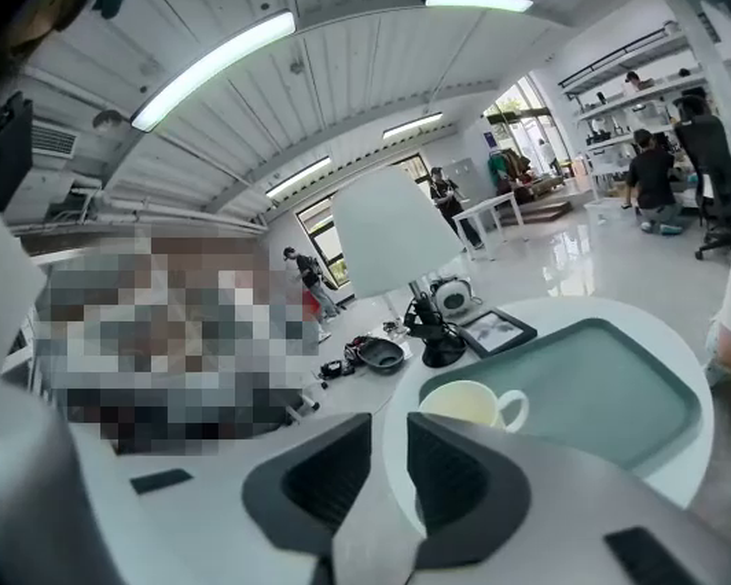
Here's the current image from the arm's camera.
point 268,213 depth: 4.450 meters
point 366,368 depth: 1.816 meters
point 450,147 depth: 4.182 meters
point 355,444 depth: 0.080 meters
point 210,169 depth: 2.247 meters
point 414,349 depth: 1.696 meters
